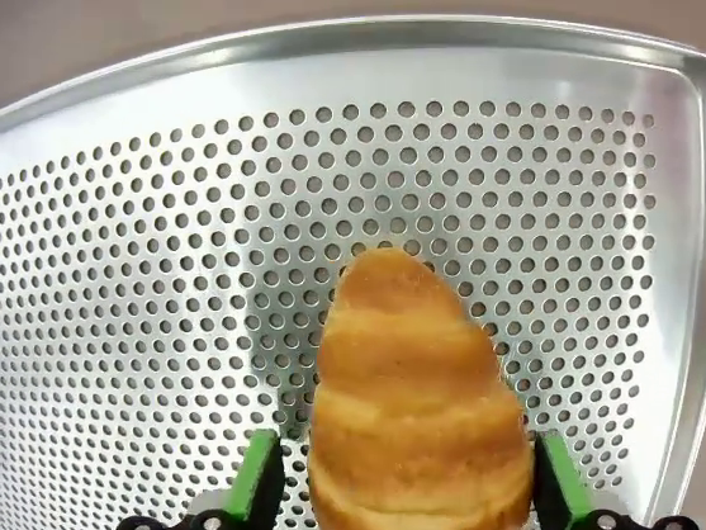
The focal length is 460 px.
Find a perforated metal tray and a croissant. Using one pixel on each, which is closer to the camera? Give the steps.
Perforated metal tray: pixel (193, 189), depth ≈ 13.1 cm
Croissant: pixel (421, 455), depth ≈ 11.1 cm
Compare the depths: 11.1 < 13.1
Closer to the camera: croissant
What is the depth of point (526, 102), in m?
0.128
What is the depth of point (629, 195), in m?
0.138
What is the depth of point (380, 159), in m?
0.134
